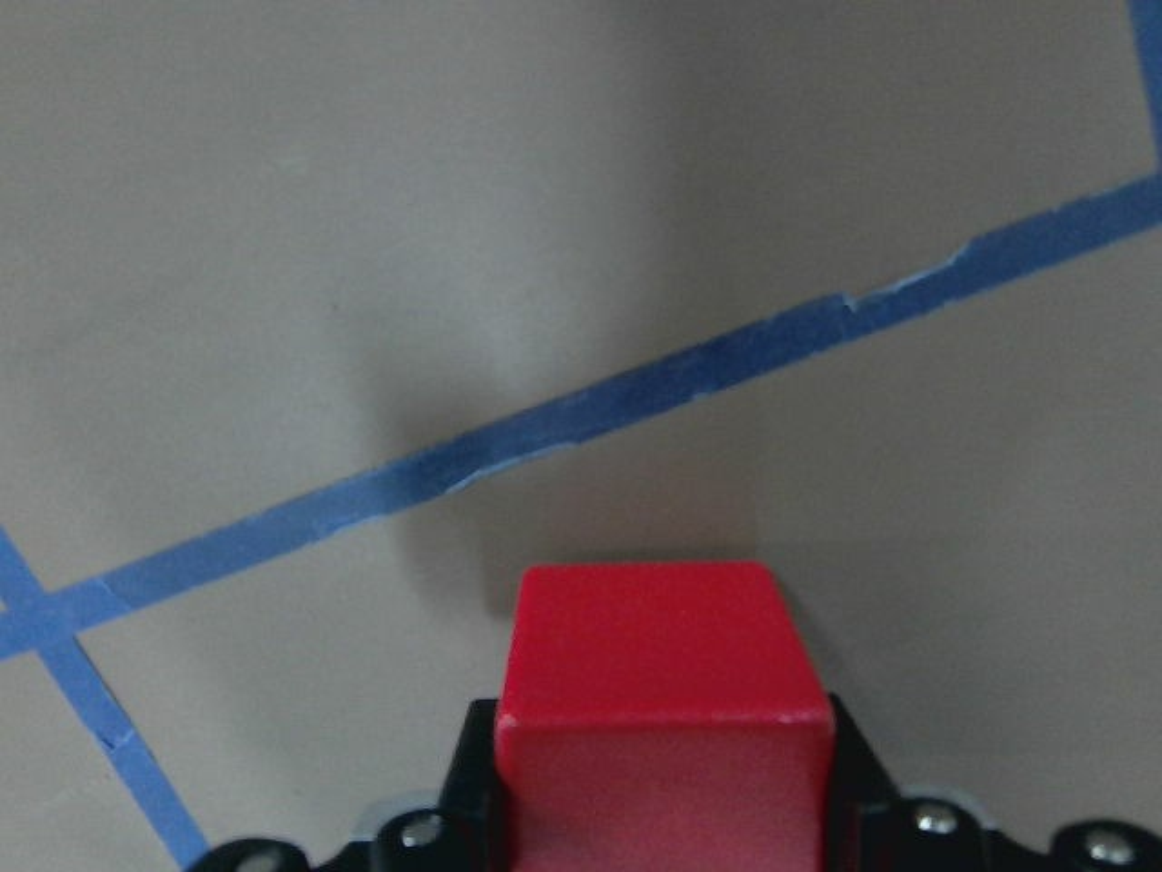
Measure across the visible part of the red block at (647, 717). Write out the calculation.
Real size ~ 4.9 cm
Edge pixels: (498, 717), (830, 717)
Size in the image = 830 - 498 = 332 px
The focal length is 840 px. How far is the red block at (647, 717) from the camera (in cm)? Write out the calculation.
Depth = focal length * real size / size in the image = 840 * 4.9 / 332 = 12.4 cm
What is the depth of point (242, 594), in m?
0.179
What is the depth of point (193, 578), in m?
0.178
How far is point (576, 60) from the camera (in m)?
0.146
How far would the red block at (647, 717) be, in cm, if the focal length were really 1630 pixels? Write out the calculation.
Depth = focal length * real size / size in the image = 1630 * 4.9 / 332 = 24.1 cm
